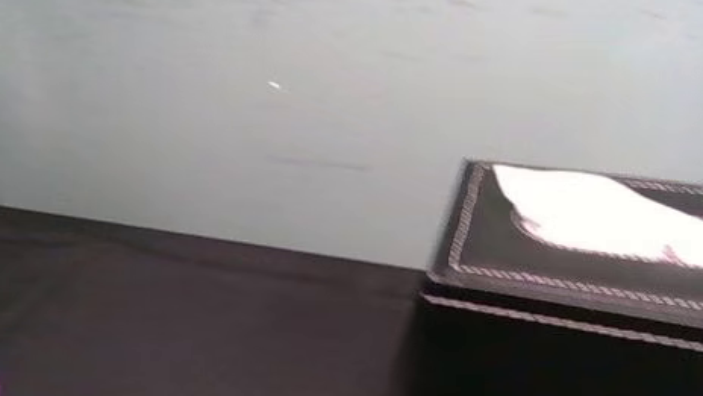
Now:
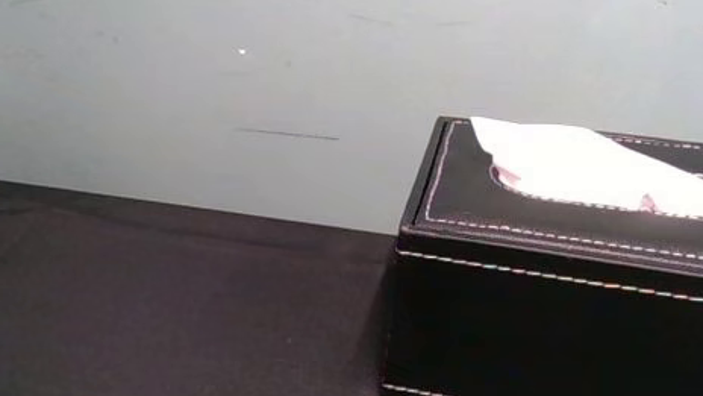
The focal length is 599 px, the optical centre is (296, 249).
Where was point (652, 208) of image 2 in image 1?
[672, 259]
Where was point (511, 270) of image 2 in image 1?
[534, 319]
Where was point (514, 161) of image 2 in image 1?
[536, 209]
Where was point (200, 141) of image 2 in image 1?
[234, 170]
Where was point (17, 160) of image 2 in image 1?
[58, 186]
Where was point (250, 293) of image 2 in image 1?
[284, 327]
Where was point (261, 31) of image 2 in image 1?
[293, 66]
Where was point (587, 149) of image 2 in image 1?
[608, 199]
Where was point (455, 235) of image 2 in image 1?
[480, 286]
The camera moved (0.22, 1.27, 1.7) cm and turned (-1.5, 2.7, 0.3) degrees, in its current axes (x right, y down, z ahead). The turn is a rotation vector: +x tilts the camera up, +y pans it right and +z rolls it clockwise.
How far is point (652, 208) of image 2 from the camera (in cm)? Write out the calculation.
In image 1: (672, 259)
Lens distortion: small
With the camera's turn undone = (672, 259) rotated by (1.5, -2.7, -0.3) degrees = (634, 241)
Parallax in y = 241 - 208 = 33 px
Pixels from centre = 241 - 249 = -8 px
Depth = (focal length * move down - pixels from centre * move ahead) / parallax = (599 * 1.27 - (-8) * 1.7) / 33 = (760.73 - (-13.6)) / 33 = 774.33 / 33 = 23.5 cm
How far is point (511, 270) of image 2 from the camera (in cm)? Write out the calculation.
In image 1: (534, 319)
Lens distortion: small
With the camera's turn undone = (534, 319) rotated by (1.5, -2.7, -0.3) degrees = (502, 301)
Parallax in y = 301 - 270 = 31 px
Pixels from centre = 301 - 249 = 52 px
Depth = (focal length * move down - pixels from centre * move ahead) / parallax = (599 * 1.27 - 52 * 1.7) / 31 = (760.73 - 88.4) / 31 = 672.33 / 31 = 21.7 cm
